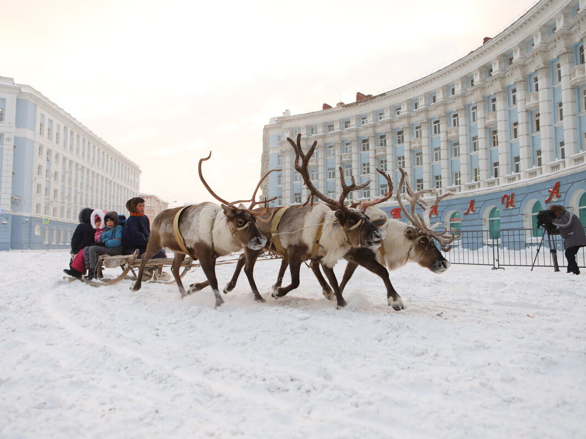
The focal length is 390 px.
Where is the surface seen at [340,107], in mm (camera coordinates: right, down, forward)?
(5526, -13037, 45172)

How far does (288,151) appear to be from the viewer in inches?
1885

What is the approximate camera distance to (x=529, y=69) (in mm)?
28919

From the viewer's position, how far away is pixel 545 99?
2731cm

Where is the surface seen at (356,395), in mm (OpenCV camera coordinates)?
(446, 1242, 2738)

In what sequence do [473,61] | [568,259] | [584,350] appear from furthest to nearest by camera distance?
[473,61] → [568,259] → [584,350]

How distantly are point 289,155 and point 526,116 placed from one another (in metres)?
25.7

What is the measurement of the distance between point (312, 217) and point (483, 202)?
2972cm

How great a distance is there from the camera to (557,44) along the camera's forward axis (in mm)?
26189

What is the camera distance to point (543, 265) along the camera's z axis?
1270 cm

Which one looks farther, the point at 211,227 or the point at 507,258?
the point at 507,258

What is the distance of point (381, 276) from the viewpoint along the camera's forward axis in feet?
20.1

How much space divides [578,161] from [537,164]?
4304mm

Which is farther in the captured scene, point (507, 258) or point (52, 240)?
point (52, 240)

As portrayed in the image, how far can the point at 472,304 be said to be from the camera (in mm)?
6609

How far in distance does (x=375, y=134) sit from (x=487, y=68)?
12.8m

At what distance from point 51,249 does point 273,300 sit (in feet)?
168

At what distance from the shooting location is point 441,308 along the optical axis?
6.13m

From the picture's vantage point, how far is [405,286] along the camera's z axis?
30.2 feet

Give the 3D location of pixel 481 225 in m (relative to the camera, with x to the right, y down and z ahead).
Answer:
(15.23, 0.51, 31.77)

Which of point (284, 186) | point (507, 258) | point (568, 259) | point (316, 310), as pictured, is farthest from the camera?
point (284, 186)

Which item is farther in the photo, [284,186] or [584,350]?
[284,186]

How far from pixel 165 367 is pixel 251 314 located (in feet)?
6.65
